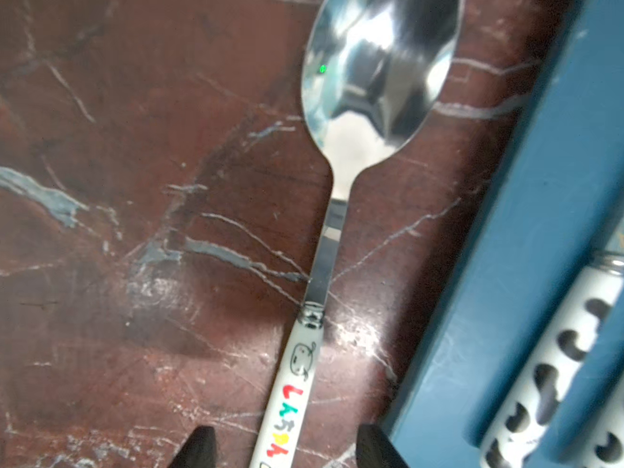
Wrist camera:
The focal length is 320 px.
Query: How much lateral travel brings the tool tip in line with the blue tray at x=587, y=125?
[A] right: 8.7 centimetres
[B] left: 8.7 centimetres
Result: A
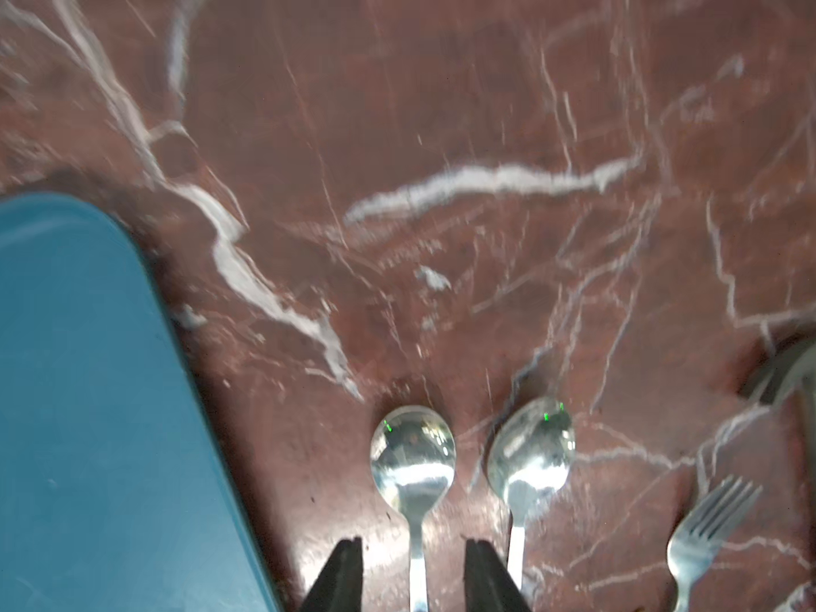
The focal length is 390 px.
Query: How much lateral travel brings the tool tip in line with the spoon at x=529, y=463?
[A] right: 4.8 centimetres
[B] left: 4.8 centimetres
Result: A
